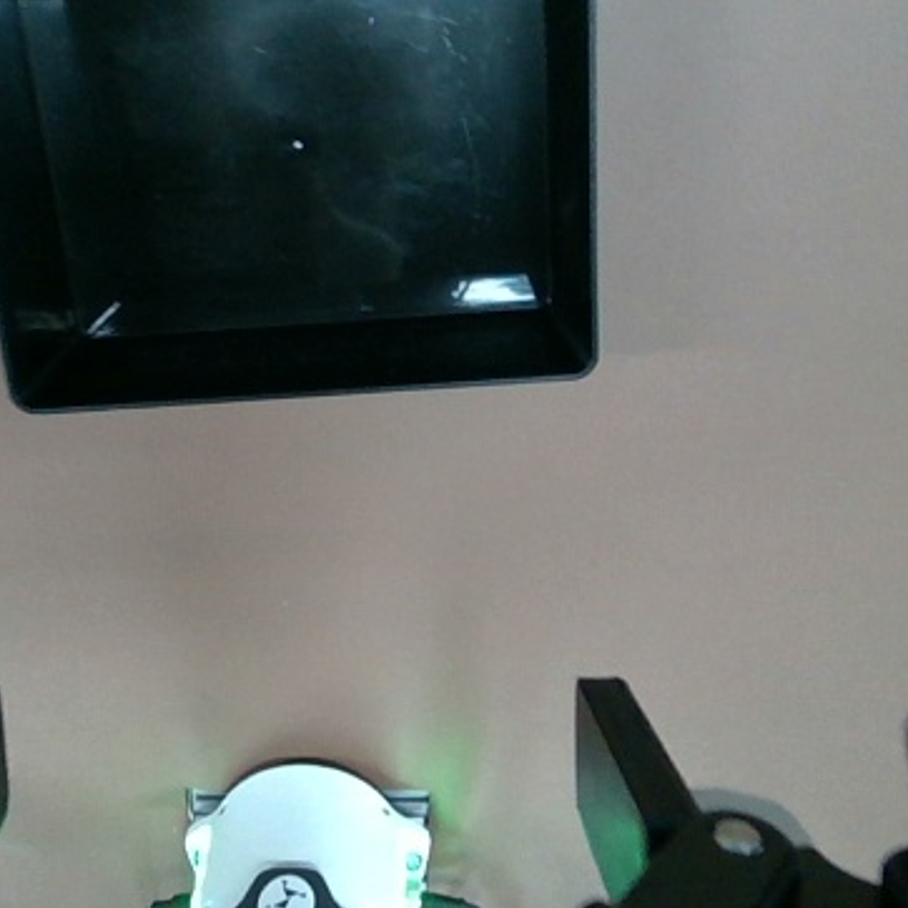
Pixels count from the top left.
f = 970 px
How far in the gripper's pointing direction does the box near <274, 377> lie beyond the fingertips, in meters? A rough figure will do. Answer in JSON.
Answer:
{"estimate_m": 0.39}
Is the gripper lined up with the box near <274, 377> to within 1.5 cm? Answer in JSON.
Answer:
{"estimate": false}
